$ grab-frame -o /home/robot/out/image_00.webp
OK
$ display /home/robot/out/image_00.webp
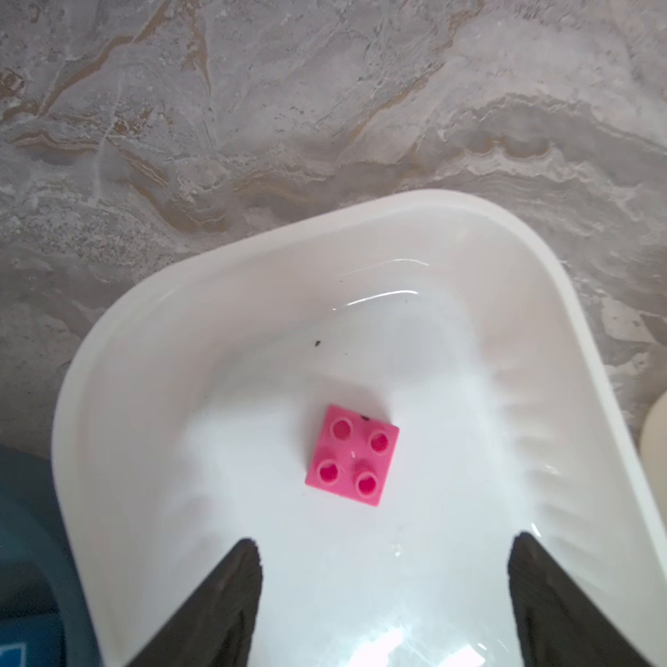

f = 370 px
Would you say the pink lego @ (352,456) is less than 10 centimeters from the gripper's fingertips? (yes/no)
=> Yes
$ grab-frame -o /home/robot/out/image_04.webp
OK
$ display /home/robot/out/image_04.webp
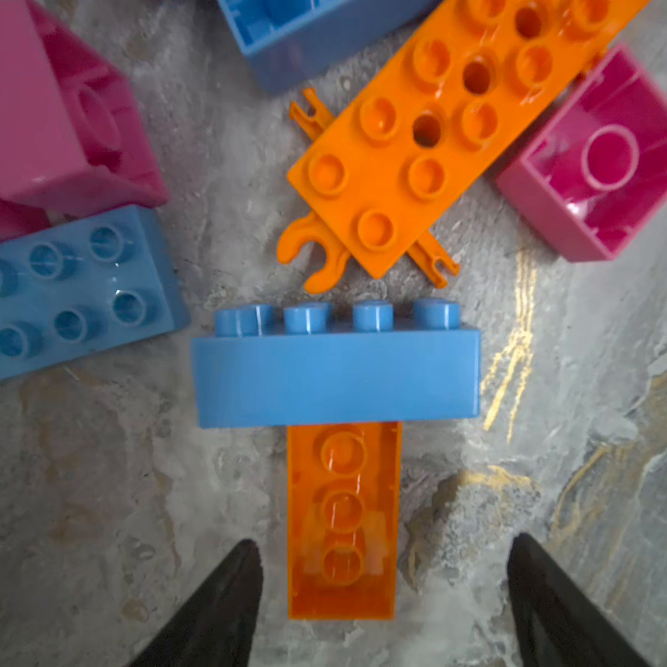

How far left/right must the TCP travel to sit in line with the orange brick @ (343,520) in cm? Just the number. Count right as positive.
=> -1.1
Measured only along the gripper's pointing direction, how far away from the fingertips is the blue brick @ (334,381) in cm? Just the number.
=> 0.9
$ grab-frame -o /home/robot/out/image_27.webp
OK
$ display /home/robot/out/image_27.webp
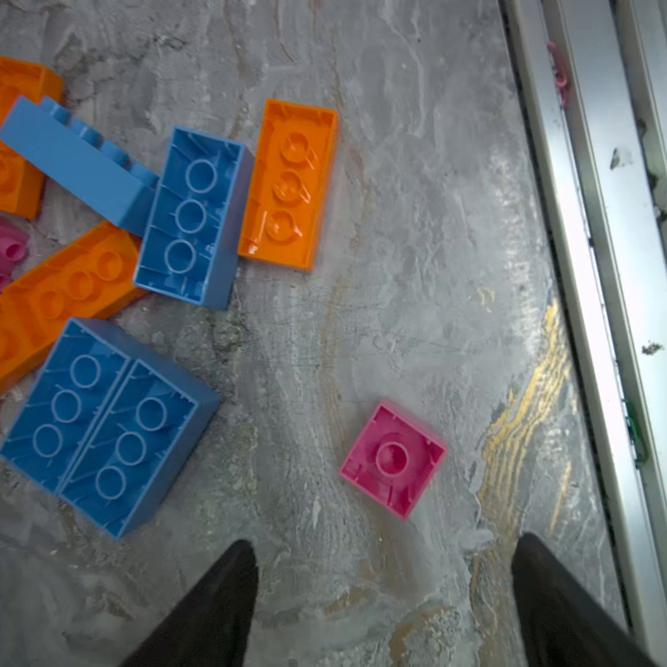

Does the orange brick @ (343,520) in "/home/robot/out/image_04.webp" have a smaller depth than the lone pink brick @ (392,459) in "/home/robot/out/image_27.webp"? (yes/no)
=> Yes
